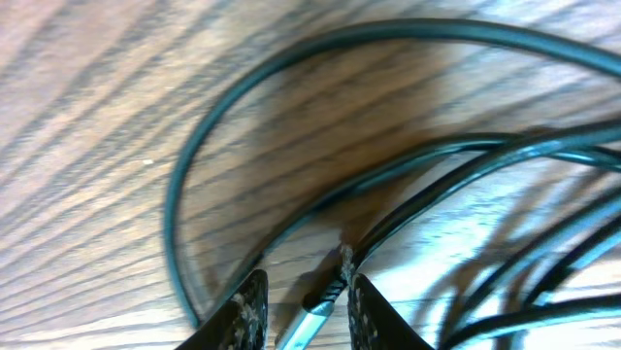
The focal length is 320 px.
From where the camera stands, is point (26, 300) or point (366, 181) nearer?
point (366, 181)

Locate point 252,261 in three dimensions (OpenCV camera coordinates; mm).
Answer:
(-19, 28, 104)

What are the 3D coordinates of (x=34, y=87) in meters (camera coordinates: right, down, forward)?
(-0.084, -0.027, 0.095)

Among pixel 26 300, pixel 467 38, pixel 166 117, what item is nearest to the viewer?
pixel 467 38

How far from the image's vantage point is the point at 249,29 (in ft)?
0.252

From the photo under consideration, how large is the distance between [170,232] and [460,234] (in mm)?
90

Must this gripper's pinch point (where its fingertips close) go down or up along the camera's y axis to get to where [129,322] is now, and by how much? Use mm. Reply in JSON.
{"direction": "down", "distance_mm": 26}

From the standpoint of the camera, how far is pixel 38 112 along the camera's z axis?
0.098m

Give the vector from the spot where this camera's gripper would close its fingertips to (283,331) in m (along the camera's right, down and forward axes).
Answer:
(-0.009, 0.021, 0.015)

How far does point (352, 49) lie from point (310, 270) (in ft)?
0.218

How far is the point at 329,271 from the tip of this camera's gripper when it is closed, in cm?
0.9

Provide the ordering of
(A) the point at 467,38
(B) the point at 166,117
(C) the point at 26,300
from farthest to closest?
(C) the point at 26,300 → (B) the point at 166,117 → (A) the point at 467,38

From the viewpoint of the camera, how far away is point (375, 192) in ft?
0.285

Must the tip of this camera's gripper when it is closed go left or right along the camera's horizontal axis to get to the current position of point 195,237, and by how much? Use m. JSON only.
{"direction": "left", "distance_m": 0.038}

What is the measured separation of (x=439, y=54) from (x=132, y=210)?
103 millimetres

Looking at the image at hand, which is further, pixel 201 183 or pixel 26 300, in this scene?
pixel 26 300

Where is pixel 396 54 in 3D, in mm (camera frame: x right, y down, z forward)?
(20, -28, 73)

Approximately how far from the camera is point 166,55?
83 mm

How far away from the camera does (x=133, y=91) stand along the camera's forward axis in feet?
0.292

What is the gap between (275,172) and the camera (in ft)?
0.296

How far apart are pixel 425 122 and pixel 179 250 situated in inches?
3.49

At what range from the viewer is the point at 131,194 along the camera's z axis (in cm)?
10.3

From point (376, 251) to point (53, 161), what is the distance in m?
0.109

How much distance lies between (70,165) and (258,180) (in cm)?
6.6

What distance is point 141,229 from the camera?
0.108 m

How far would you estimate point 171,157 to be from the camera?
95mm

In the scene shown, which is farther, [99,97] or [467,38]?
[99,97]
